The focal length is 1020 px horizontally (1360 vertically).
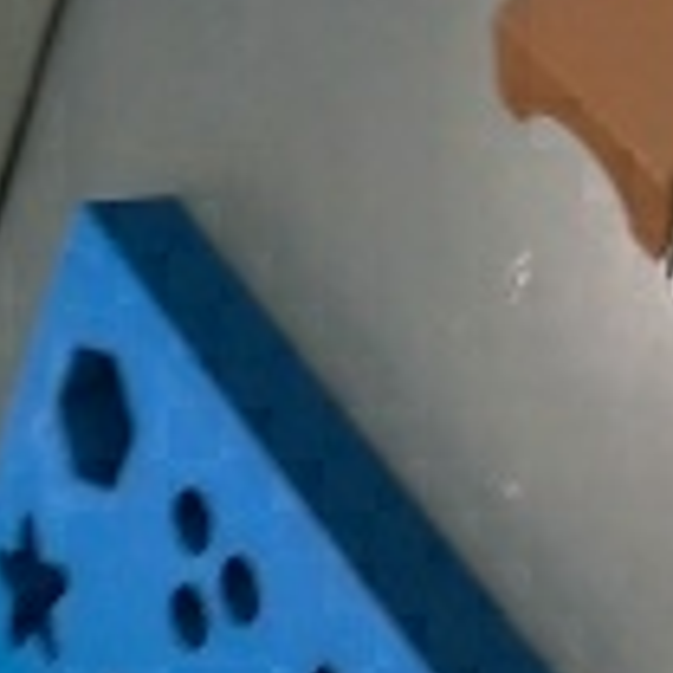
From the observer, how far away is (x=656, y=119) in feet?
0.640

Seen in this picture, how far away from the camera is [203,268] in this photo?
1.321 feet

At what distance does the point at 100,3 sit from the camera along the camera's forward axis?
0.446 m

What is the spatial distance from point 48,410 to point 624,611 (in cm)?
22.5

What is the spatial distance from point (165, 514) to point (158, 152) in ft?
0.397

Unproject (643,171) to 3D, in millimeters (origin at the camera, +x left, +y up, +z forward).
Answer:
(-61, 24, 195)

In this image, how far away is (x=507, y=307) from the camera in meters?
0.343

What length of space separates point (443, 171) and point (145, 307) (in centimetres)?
11.4

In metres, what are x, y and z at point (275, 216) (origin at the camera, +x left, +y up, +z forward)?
(0.024, 0.036, 0.398)

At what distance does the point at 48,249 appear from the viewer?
0.479 metres

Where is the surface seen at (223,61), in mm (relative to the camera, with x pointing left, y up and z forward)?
(45, 83, 407)

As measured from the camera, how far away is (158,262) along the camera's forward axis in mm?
390

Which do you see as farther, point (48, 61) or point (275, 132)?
point (48, 61)

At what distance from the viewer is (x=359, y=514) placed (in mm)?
350

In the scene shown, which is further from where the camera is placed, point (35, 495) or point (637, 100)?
point (35, 495)

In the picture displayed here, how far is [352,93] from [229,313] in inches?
3.09

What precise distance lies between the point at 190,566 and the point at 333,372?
2.90 inches

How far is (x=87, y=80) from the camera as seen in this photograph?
17.88 inches

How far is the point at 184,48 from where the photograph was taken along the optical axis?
1.374 feet

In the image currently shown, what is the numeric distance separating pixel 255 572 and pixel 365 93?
0.447 ft

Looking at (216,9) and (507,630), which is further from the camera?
(216,9)

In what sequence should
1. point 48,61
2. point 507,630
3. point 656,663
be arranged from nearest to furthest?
1. point 656,663
2. point 507,630
3. point 48,61

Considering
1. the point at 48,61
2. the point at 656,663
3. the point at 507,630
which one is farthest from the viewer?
the point at 48,61
